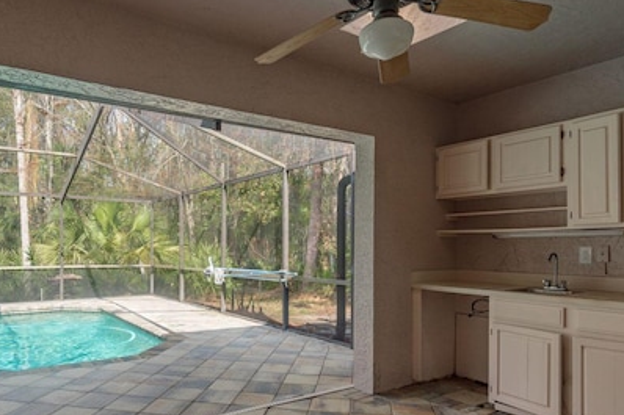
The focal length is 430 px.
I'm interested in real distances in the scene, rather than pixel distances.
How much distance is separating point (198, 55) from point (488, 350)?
10.2 ft

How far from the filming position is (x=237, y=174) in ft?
21.3

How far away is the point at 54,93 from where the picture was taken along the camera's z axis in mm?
2441

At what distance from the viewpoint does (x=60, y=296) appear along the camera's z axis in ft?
24.0

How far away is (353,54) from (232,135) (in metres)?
2.99

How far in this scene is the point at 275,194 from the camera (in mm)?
5980

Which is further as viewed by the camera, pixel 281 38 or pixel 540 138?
pixel 540 138

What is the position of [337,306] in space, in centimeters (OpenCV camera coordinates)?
(28, 119, 505)

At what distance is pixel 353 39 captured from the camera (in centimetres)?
282

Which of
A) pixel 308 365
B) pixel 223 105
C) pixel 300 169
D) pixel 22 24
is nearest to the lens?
pixel 22 24

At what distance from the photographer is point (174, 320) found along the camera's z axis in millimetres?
6112

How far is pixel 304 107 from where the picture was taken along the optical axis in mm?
3100

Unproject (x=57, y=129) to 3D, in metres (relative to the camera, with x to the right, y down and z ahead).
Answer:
(-5.26, -1.60, 8.44)

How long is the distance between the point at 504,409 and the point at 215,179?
5.16m

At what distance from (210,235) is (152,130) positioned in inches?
78.7

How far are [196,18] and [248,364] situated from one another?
9.95ft

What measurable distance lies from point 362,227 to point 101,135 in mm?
5667

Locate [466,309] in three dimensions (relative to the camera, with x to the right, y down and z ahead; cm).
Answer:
(135, 93, 394)

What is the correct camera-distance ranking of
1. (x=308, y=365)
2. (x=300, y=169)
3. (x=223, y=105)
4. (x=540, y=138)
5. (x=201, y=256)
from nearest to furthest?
(x=223, y=105), (x=540, y=138), (x=308, y=365), (x=300, y=169), (x=201, y=256)

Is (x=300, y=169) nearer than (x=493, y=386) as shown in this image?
No

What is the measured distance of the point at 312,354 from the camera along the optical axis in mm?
4461

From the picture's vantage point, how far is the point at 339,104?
3.31m
